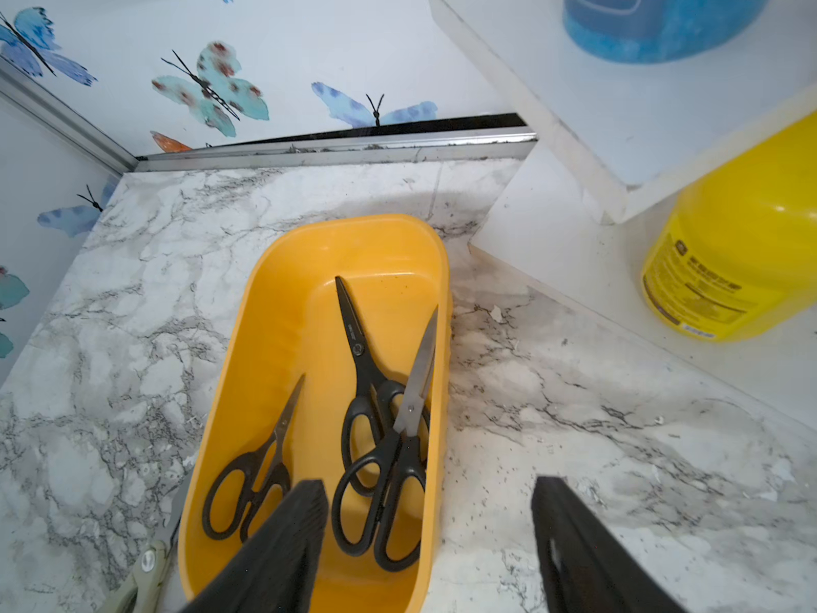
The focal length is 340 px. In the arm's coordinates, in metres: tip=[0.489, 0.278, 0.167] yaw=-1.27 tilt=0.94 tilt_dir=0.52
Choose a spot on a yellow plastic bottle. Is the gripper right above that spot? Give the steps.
Yellow plastic bottle: at (793, 221)
Where the gripper would land: (485, 490)
Gap right in the image: about 0.127 m
Gap up in the image: about 0.081 m
Image right, in the arm's axes = (cos(yaw), sin(yaw)) = (cos(-1.27), sin(-1.27)) = (0.296, -0.955)
Image up, in the arm's axes = (-sin(yaw), cos(yaw)) = (0.955, 0.296)
Move = gap right * image right + gap up * image up = 0.127 * (0.296, -0.955) + 0.081 * (0.955, 0.296) = (0.115, -0.097) m
Target = tip + move = (0.489, 0.278) + (0.115, -0.097) = (0.604, 0.181) m
Length of the move = sqrt(0.115^2 + (-0.097)^2) = 0.150 m
Lined up (within 0.02 m)? 0.150 >= 0.02, so no
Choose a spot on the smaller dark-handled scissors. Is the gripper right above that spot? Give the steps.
Smaller dark-handled scissors: at (247, 464)
Where the gripper would land: (485, 490)
Gap right in the image: about -0.160 m
Gap up in the image: about 0.013 m
Image right, in the arm's axes = (cos(yaw), sin(yaw)) = (cos(-1.27), sin(-1.27)) = (0.296, -0.955)
Image up, in the arm's axes = (-sin(yaw), cos(yaw)) = (0.955, 0.296)
Move = gap right * image right + gap up * image up = -0.160 * (0.296, -0.955) + 0.013 * (0.955, 0.296) = (-0.035, 0.157) m
Target = tip + move = (0.489, 0.278) + (-0.035, 0.157) = (0.454, 0.435) m
Length of the move = sqrt((-0.035)^2 + 0.157^2) = 0.161 m
Lined up (within 0.02 m)? 0.161 >= 0.02, so no
